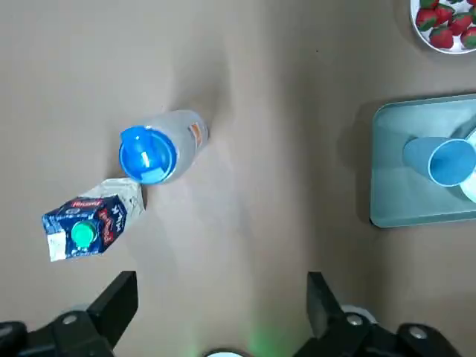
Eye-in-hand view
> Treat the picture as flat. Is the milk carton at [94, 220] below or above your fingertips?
above
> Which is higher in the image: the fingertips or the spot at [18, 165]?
the spot at [18, 165]
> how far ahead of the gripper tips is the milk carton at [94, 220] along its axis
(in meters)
0.246 m
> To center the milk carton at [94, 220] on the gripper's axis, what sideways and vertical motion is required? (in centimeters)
20.1 cm left, 3.5 cm down
